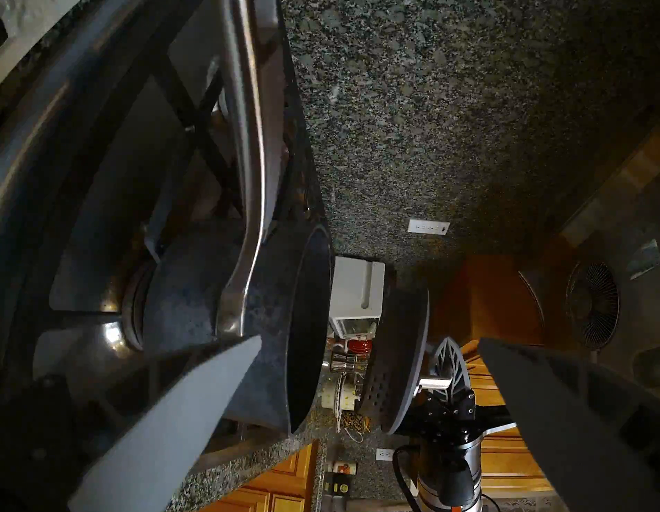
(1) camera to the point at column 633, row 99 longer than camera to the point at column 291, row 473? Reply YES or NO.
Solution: NO
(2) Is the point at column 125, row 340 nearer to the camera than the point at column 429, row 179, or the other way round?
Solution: The point at column 125, row 340
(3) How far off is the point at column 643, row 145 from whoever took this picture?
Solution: 17.8 inches
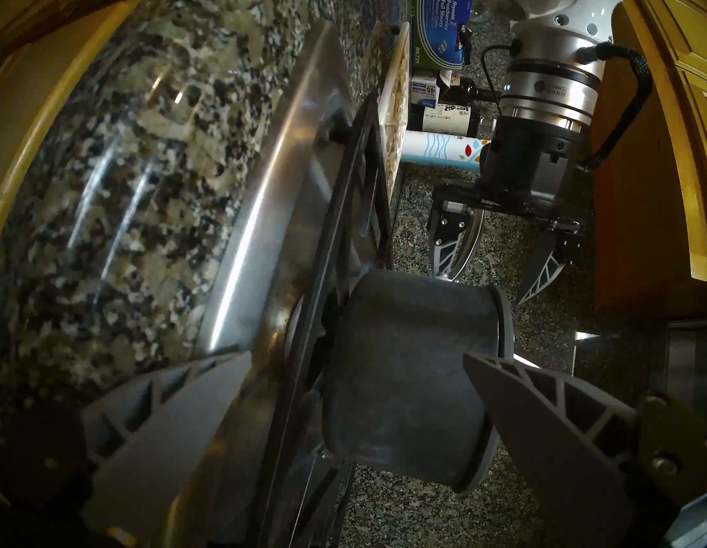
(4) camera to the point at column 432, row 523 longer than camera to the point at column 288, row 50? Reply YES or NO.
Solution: YES
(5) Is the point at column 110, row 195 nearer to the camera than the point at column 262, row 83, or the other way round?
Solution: The point at column 110, row 195
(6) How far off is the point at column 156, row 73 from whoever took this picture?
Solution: 3.3 inches
